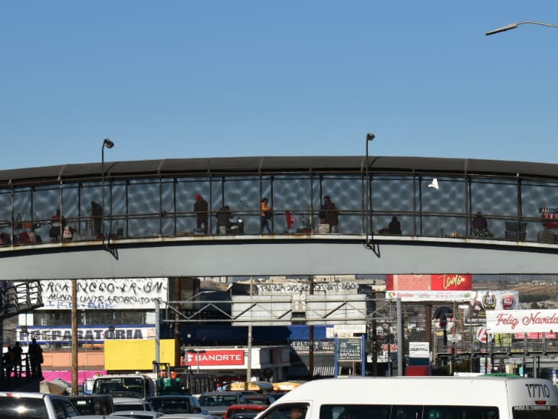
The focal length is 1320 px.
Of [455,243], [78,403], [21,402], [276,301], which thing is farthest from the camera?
[276,301]

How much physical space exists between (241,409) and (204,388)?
137 feet

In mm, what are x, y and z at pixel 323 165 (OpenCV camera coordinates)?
(1348, -1347, 40315)

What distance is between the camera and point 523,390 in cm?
1824

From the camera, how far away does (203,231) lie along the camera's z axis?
4043 centimetres

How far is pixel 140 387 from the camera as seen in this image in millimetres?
41402

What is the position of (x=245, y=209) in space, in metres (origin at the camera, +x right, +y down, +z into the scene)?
(-1.01, 0.01, 40.11)

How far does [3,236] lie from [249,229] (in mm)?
8271

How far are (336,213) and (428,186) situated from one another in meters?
2.93

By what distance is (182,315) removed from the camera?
5579 cm

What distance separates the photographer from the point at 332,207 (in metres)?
39.9

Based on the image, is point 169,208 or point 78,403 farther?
point 169,208

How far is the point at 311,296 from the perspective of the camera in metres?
52.0

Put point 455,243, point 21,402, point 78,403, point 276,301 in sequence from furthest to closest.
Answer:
1. point 276,301
2. point 455,243
3. point 78,403
4. point 21,402

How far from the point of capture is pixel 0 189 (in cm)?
4292

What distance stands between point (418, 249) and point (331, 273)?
2.71 m

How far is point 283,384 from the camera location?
71.2 m

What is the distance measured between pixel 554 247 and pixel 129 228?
42.6 ft

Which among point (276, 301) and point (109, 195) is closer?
point (109, 195)

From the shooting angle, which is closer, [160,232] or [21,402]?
[21,402]

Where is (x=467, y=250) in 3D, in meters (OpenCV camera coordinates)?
(5.60, 1.22, 39.18)

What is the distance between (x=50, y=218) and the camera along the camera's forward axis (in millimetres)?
42078

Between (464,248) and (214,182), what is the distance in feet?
26.0
